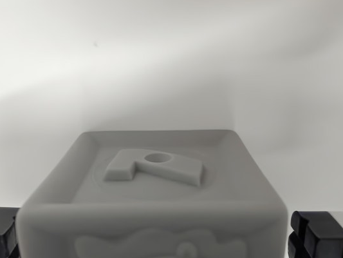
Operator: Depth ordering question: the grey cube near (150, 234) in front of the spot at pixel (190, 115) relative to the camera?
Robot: yes
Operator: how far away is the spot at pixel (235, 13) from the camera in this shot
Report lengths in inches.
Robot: 4.1
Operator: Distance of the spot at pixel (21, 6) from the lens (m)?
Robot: 0.104
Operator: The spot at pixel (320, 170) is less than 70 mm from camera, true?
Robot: no
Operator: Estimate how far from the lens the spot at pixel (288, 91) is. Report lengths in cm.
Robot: 11.2
